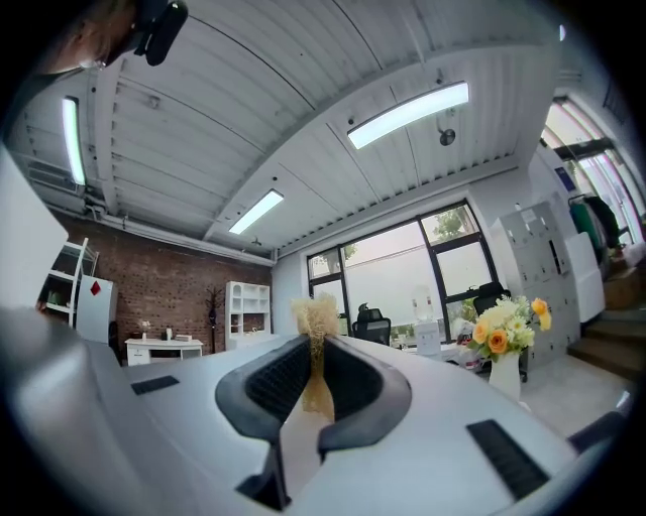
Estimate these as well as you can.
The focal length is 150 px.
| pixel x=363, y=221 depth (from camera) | 2674 millimeters |
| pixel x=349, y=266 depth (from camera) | 3092 millimeters |
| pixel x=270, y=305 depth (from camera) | 3778 millimeters |
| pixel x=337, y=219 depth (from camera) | 2956 millimeters |
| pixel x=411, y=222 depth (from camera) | 2442 millimeters |
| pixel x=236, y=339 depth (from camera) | 2523 millimeters |
